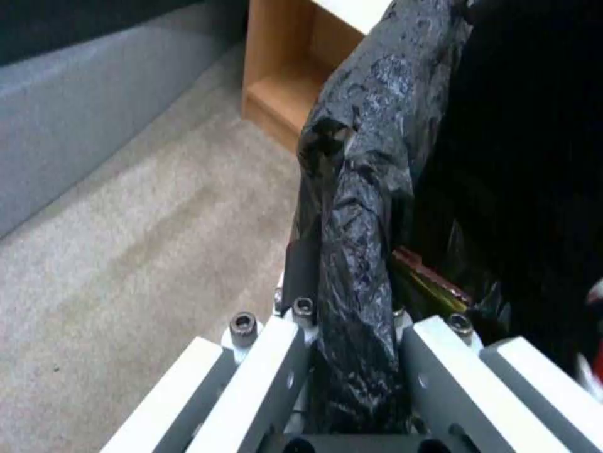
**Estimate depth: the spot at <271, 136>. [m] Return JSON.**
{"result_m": 0.791}

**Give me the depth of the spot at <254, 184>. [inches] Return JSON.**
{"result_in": 27.3}

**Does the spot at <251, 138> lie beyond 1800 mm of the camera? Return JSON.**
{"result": false}

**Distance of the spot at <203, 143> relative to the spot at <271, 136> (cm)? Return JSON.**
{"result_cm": 16.9}

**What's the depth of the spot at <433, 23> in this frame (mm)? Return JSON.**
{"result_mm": 129}

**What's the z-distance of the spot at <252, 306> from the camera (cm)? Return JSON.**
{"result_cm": 53.9}

